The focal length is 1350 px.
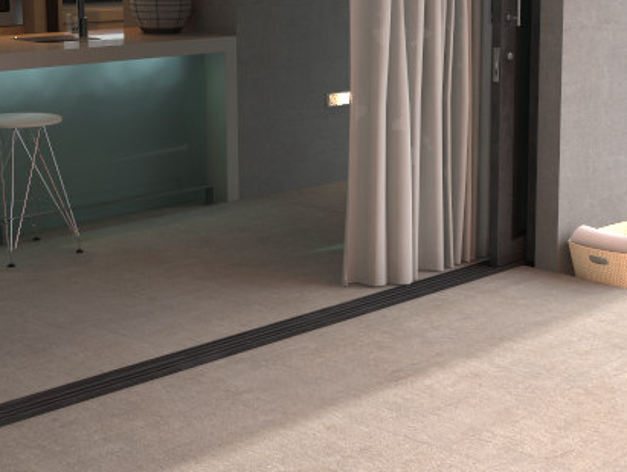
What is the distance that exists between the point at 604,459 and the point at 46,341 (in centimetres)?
218

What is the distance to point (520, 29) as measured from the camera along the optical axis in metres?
5.89

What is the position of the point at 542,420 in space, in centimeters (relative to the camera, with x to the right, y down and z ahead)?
(73, 58, 427)

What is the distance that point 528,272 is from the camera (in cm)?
601

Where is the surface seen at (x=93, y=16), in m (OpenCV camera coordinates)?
(-1.44, -1.46, 9.08)

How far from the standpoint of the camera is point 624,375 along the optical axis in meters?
4.66

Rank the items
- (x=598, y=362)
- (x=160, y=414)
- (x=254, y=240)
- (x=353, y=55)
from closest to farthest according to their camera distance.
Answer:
(x=160, y=414), (x=598, y=362), (x=353, y=55), (x=254, y=240)

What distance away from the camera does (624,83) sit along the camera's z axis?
6140mm

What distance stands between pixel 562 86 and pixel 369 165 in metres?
0.93

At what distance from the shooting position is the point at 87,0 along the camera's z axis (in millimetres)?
9913

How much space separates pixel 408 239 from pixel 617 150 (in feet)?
3.88

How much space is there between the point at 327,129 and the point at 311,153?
0.18 m

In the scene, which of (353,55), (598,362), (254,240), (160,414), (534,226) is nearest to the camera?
(160,414)

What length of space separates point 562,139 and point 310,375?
180 centimetres

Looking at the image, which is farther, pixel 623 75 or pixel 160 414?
pixel 623 75

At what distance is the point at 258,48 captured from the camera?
742cm

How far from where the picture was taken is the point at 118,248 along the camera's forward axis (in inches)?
255

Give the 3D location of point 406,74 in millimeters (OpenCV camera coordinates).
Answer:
(387, -675, 5598)

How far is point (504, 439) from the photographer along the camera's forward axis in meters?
4.14

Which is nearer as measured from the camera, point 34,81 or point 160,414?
point 160,414

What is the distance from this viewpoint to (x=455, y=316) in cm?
537

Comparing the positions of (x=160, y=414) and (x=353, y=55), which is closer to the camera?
(x=160, y=414)

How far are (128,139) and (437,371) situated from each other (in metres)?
2.93
